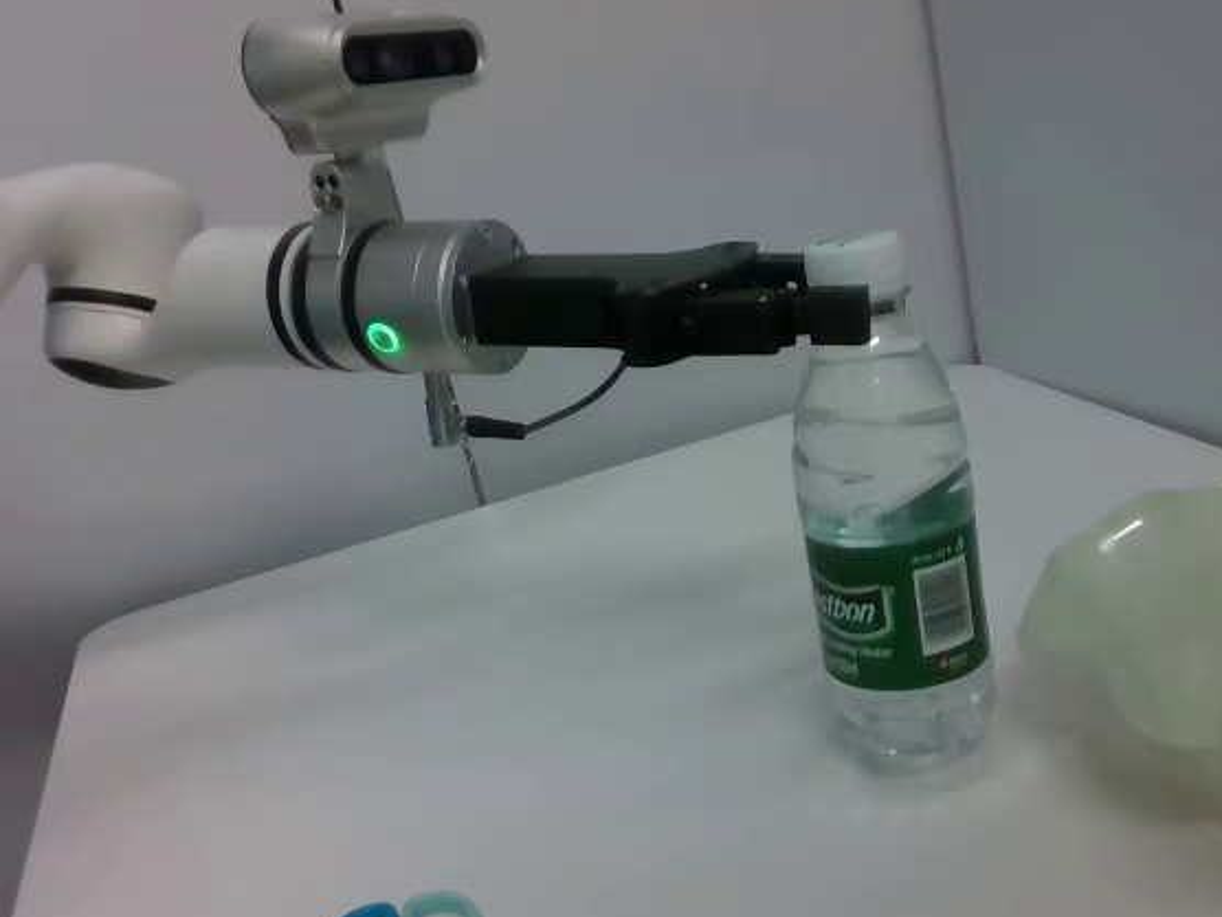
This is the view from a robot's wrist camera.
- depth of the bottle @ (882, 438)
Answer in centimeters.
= 43.7
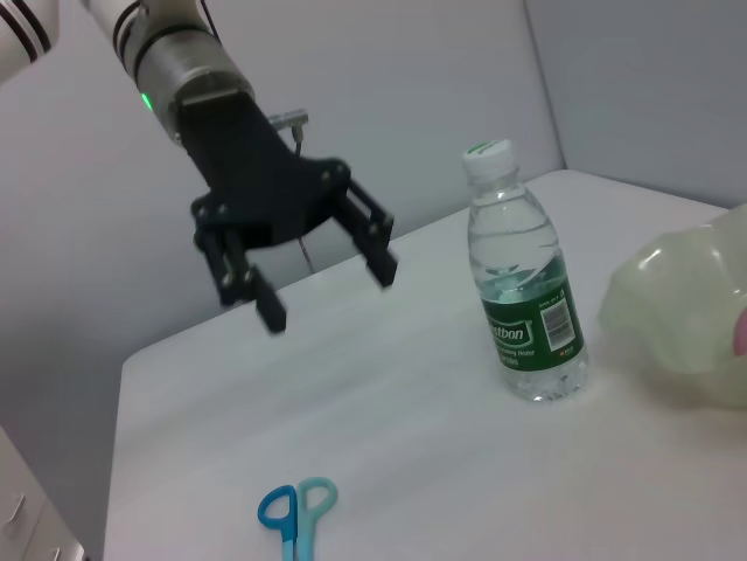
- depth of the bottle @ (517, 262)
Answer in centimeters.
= 44.9
